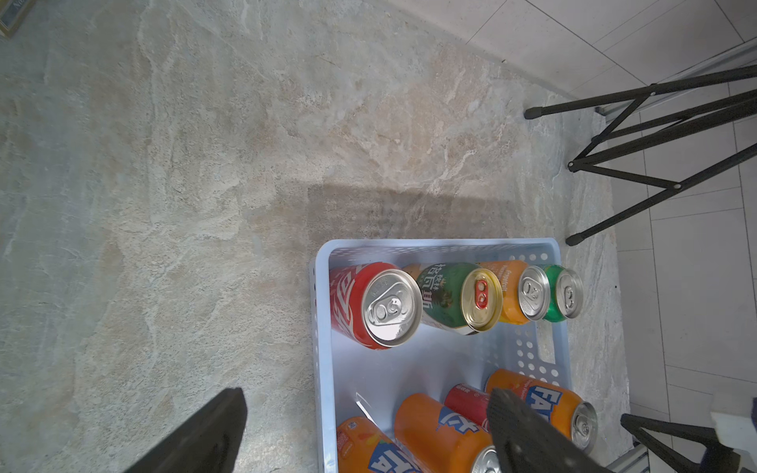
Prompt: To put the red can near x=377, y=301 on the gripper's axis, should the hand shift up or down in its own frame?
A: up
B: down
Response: B: down

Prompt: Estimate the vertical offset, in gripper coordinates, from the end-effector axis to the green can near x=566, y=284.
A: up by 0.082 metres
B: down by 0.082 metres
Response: B: down by 0.082 metres

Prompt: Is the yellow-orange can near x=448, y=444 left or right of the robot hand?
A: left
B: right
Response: B: right

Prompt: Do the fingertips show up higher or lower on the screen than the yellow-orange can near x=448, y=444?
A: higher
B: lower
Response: A: higher

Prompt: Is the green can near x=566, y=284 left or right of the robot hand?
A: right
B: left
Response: A: right

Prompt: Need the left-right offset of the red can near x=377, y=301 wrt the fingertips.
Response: Right by 0.007 metres

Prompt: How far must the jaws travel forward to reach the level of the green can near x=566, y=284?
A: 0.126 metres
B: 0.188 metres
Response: B: 0.188 metres

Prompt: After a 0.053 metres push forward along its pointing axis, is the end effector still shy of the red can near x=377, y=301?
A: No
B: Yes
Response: B: Yes

